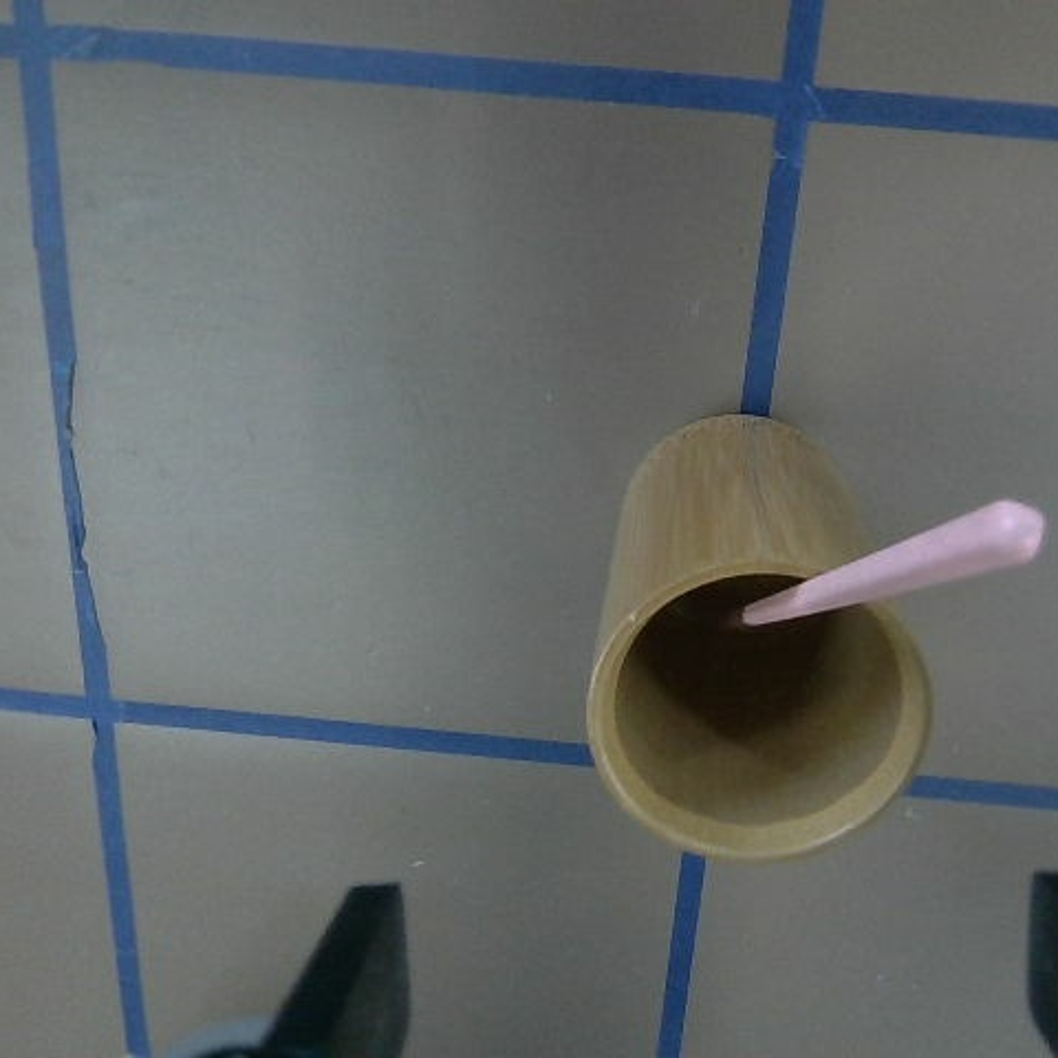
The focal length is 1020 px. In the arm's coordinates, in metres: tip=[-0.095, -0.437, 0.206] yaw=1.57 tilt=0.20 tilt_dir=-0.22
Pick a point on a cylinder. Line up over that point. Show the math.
Cylinder: at (750, 743)
Going straight down, the gripper lands at: (696, 517)
Gap right in the picture ≈ 0.014 m
Gap up in the picture ≈ -0.043 m
Picture right, in the arm's axes = (cos(yaw), sin(yaw)) = (cos(1.57), sin(1.57)) = (0.001, 1.000)
Picture up, in the arm's axes = (-sin(yaw), cos(yaw)) = (-1.000, 0.001)
Move = gap right × picture right + gap up × picture up = 0.014 × (0.001, 1.000) + (-0.043) × (-1.000, 0.001) = (0.043, 0.014) m
Target = tip + move = (-0.095, -0.437) + (0.043, 0.014) = (-0.052, -0.423) m
Distance to move = √(0.043² + 0.014²) = 0.045 m
Already lined up (within 0.02 m)? 0.045 ≥ 0.02, so no
